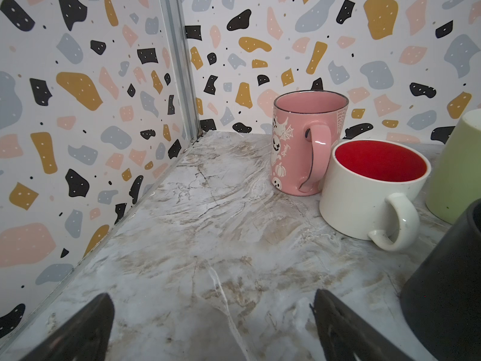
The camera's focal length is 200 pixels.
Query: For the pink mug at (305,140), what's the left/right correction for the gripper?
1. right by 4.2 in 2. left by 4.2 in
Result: 1
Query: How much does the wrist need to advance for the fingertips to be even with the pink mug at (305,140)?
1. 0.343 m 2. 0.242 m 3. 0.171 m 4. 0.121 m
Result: 3
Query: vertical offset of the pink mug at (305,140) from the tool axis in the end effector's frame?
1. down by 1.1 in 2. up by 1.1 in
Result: 2
